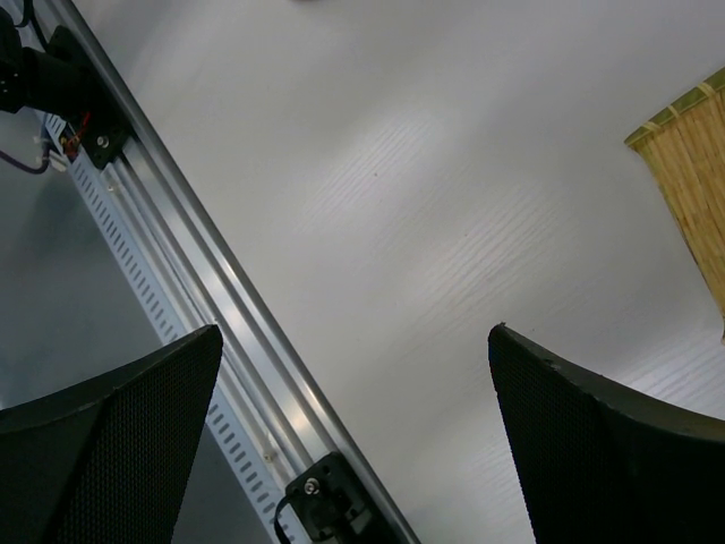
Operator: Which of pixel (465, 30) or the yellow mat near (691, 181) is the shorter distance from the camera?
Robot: the yellow mat near (691, 181)
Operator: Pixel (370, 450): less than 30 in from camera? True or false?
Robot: true
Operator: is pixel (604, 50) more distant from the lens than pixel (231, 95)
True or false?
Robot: false
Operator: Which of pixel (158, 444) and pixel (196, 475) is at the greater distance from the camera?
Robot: pixel (196, 475)
